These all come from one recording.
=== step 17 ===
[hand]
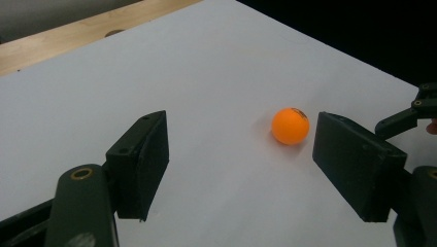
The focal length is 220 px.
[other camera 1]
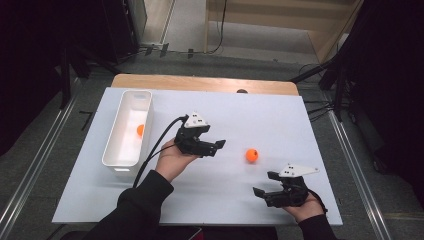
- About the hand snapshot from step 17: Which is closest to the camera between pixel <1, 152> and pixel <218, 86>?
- Of pixel <1, 152> and pixel <218, 86>, nearest the camera position is pixel <1, 152>.
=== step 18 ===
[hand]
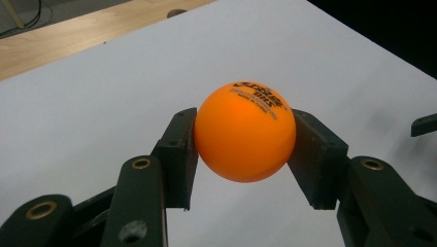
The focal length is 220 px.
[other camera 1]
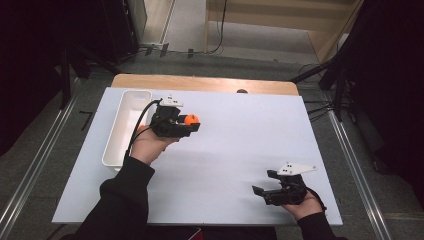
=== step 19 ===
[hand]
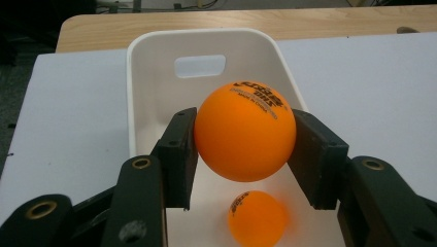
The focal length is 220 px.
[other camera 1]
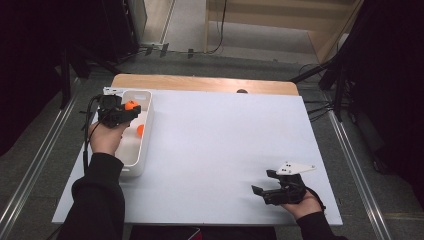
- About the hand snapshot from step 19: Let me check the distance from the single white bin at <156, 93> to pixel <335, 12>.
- Straight-line distance, the single white bin at <156, 93> to pixel <335, 12>: 37.6 cm.
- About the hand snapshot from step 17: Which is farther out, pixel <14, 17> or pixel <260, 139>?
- Of pixel <14, 17> and pixel <260, 139>, the one with the larger depth is pixel <14, 17>.
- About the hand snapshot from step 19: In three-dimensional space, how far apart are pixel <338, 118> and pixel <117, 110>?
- Pixel <338, 118> and pixel <117, 110> are 23.9 cm apart.
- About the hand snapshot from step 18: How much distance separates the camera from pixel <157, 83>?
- In camera coordinates, pixel <157, 83> has a depth of 29.1 cm.
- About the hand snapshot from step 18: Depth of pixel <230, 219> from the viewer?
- The image puts pixel <230, 219> at a depth of 21.5 cm.
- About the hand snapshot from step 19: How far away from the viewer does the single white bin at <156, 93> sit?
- The distance from the camera to the single white bin at <156, 93> is 19.0 cm.
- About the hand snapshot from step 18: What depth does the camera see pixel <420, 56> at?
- Measured from the camera, pixel <420, 56> is 45.7 cm away.
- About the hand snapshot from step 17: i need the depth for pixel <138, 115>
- The range from the camera to pixel <138, 115> is 25.4 cm.
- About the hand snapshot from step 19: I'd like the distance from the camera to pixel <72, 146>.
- The z-distance from the camera to pixel <72, 146> is 20.7 cm.
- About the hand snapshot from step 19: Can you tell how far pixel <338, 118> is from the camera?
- The depth of pixel <338, 118> is 25.0 cm.
